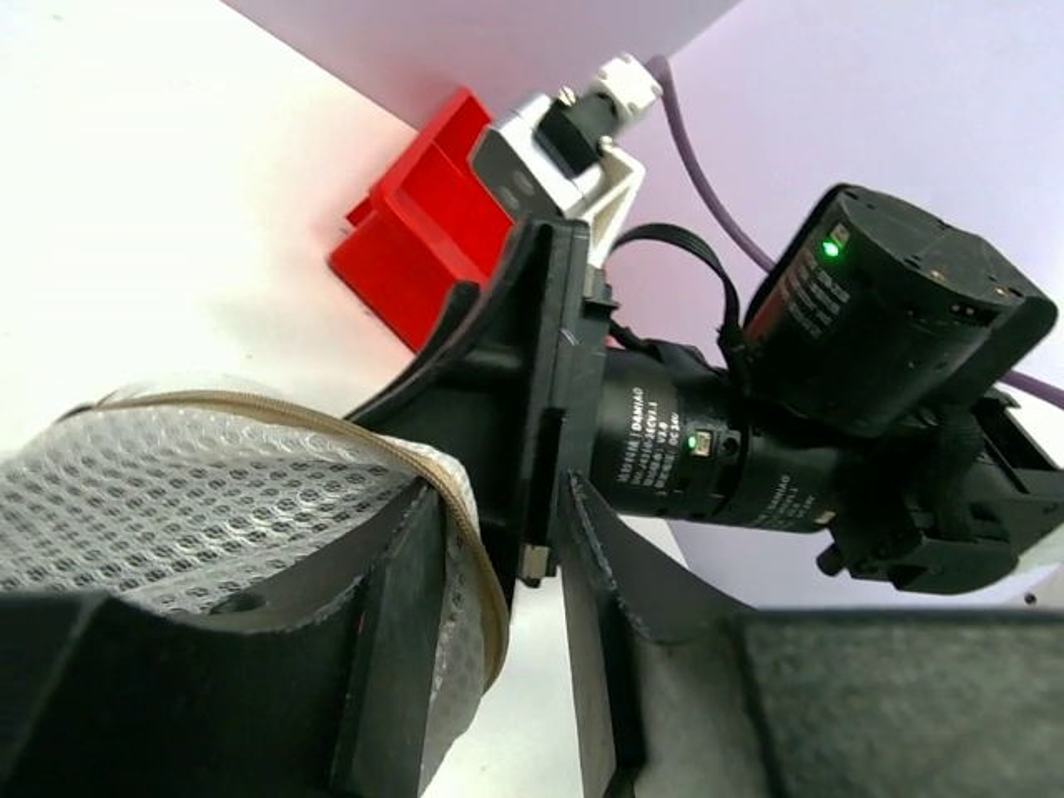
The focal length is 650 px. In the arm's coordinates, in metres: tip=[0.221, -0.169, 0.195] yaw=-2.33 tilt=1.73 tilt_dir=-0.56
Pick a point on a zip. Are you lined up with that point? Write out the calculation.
Zip: pixel (271, 411)
Where the gripper would land, going straight down: (80, 733)
Offset right in the image ≈ -0.044 m (measured in the arm's xy plane; from this camera angle, the point appears right of the landing spot)
Offset up in the image ≈ 0.010 m
Image right, in the arm's axes = (cos(yaw), sin(yaw)) = (cos(-2.33), sin(-2.33)) = (-0.688, -0.725)
Image up, in the arm's axes = (-sin(yaw), cos(yaw)) = (0.725, -0.688)
Move = offset right * image right + offset up * image up = -0.044 * (-0.688, -0.725) + 0.010 * (0.725, -0.688) = (0.038, 0.025) m
Goal = tip + move = (0.221, -0.169) + (0.038, 0.025) = (0.259, -0.144) m
Length of the move = sqrt(0.038^2 + 0.025^2) = 0.045 m
Lined up (within 0.02 m)? 0.045 >= 0.02, so no
